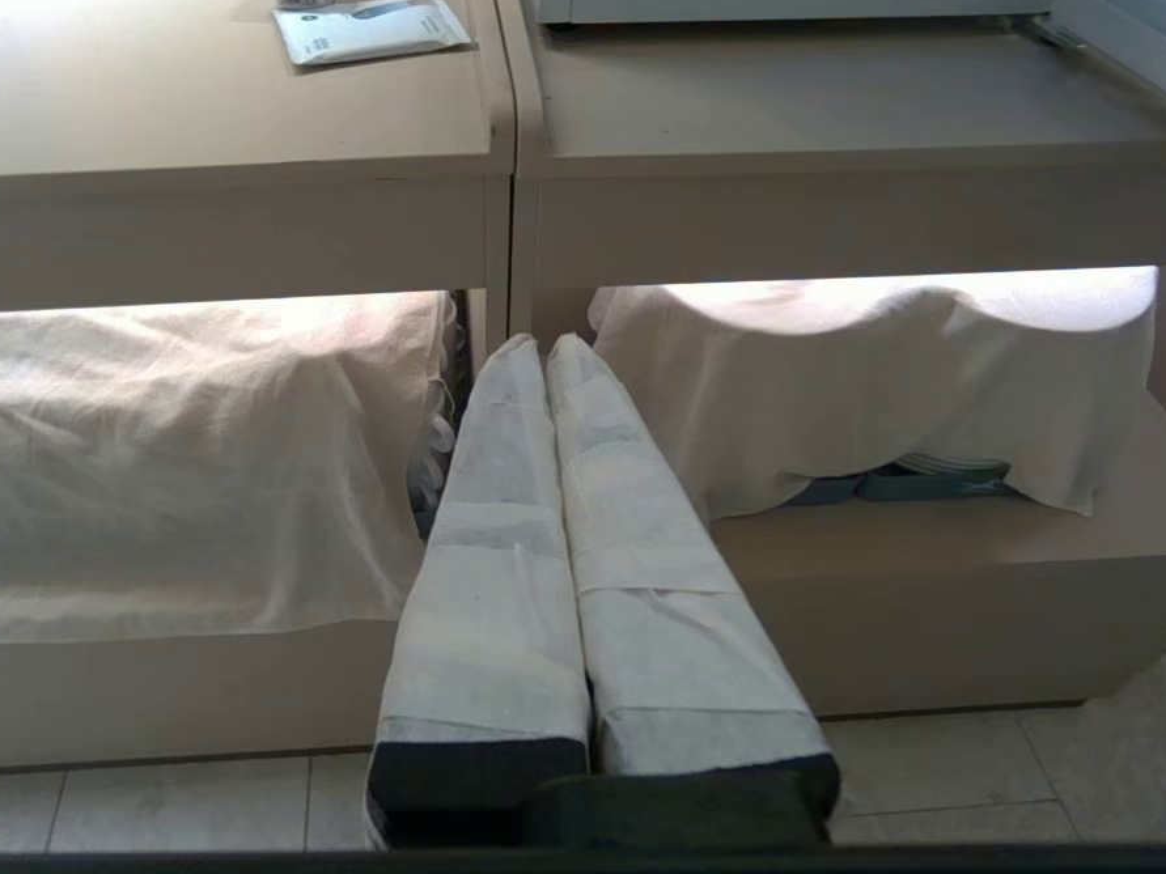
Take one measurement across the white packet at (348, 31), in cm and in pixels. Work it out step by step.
Real span ~ 12.0 cm
Edge pixels: (284, 39), (457, 18)
Apparent span = sqrt((457 - 284)**2 + (39 - 18)**2) = 174 px
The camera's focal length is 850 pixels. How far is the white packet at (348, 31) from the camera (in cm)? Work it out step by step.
Depth = focal length * real span / apparent span = 850 * 12.0 / 174 = 58.6 cm
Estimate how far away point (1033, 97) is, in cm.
53.3
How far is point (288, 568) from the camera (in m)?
0.830
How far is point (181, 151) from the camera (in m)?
0.489
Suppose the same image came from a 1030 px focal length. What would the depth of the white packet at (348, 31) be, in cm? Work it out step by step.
Depth = focal length * real span / apparent span = 1030 * 12.0 / 174 = 71.0 cm
